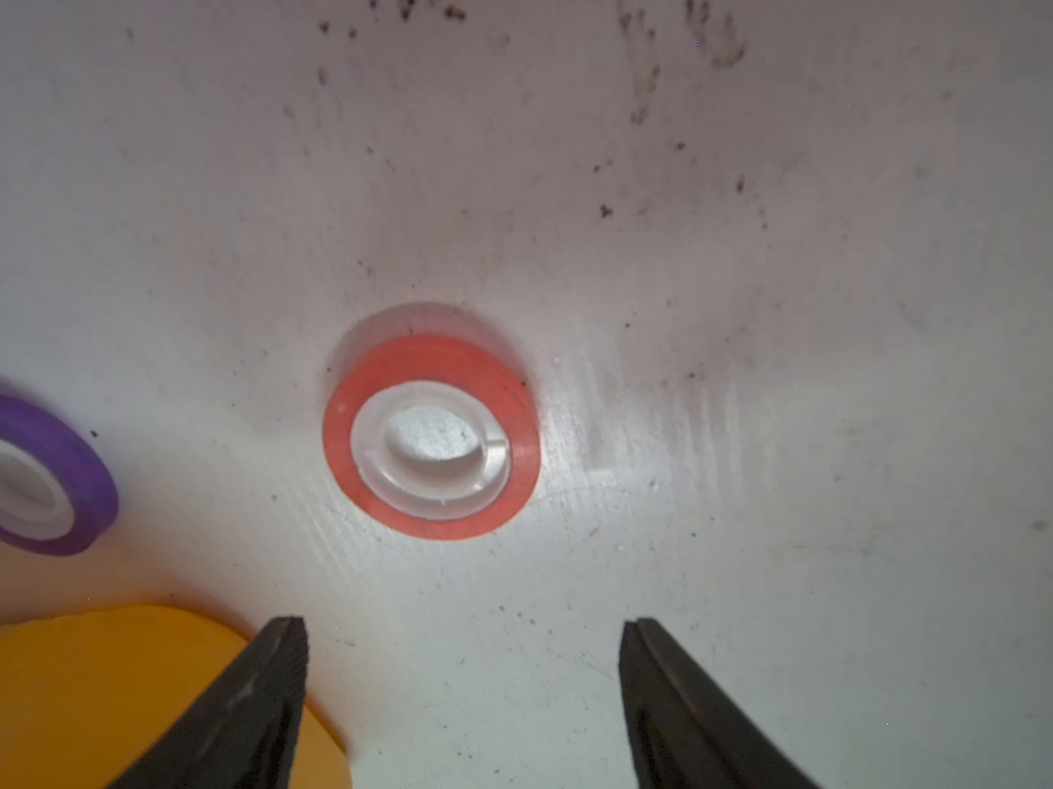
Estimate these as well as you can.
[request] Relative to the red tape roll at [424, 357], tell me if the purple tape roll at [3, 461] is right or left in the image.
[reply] left
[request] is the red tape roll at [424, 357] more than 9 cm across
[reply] nope
